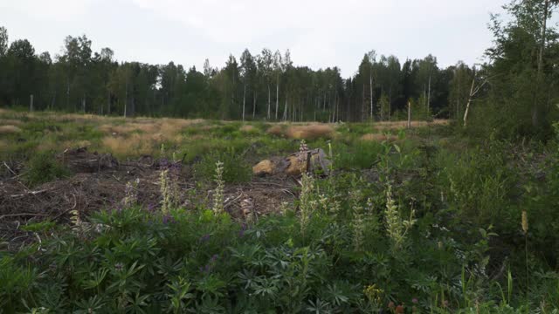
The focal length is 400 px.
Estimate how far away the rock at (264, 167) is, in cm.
630.1
